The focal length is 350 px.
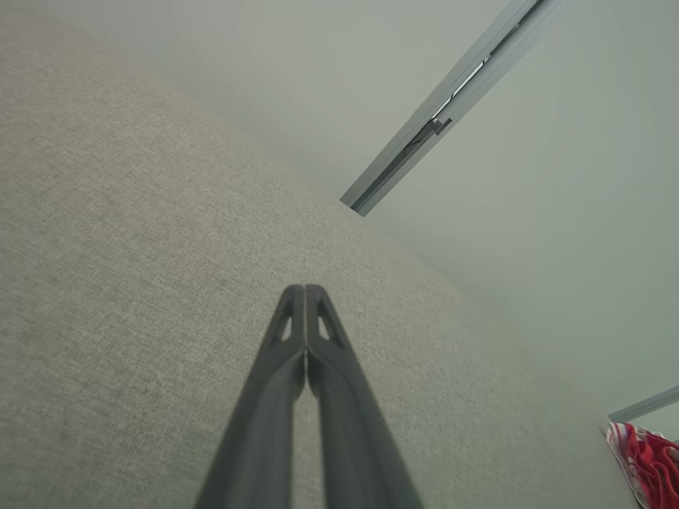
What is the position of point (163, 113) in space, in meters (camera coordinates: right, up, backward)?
(-0.159, 0.128, -0.304)

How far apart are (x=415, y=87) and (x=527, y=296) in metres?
0.561

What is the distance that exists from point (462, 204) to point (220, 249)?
2.100 ft

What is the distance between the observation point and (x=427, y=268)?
1.546 ft

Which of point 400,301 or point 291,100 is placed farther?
point 291,100

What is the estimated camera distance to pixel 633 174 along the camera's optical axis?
69.8 centimetres

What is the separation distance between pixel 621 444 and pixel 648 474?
0.056 meters

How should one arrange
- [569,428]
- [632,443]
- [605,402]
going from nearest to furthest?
[569,428] < [632,443] < [605,402]

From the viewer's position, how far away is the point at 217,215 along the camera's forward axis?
0.245 metres

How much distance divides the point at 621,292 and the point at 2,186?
107.7 cm

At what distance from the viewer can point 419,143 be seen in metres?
0.697

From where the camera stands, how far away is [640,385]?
99.2 cm

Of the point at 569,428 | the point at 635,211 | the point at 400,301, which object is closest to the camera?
the point at 400,301

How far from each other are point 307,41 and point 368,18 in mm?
105

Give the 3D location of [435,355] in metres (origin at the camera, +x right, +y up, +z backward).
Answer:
(0.083, -0.089, -0.306)

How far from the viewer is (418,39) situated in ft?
1.942

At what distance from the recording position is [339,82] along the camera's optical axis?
633 mm

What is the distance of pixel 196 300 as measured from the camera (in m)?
0.184

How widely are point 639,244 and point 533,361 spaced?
0.502 meters

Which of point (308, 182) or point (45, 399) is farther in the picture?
point (308, 182)

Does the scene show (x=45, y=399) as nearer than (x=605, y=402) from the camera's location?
Yes

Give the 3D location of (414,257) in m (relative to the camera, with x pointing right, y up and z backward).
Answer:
(0.097, -0.005, -0.466)

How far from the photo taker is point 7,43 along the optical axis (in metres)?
0.237
